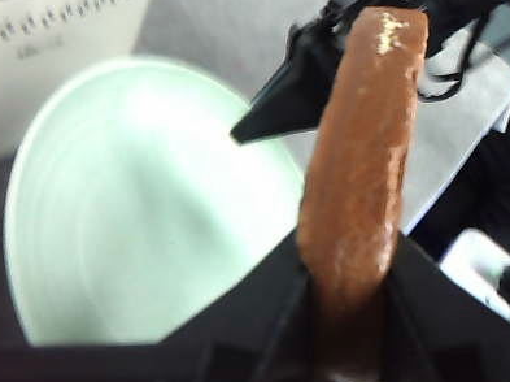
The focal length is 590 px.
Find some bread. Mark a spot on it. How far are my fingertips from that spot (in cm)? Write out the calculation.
Where the fingertips would meet: pixel (343, 229), depth ≈ 13.3 cm
Bread: pixel (361, 122), depth ≈ 10.2 cm
Ahead = object depth - fingertip depth = 10.2 - 13.3 = -3.1 cm
Right of the fingertips ≈ 0.3 cm
Down from the fingertips ≈ -2.5 cm
Distance = sqrt(ahead^2 + right^2 + down^2) = sqrt((-3.1)^2 + 0.3^2 + (-2.5)^2) = 4.0 cm
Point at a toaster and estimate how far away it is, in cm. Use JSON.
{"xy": [24, 7], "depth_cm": 32.8}
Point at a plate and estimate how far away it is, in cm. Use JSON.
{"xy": [129, 200], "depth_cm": 33.8}
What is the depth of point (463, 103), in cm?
81.6
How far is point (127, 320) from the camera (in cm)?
30.2
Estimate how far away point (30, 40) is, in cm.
35.1
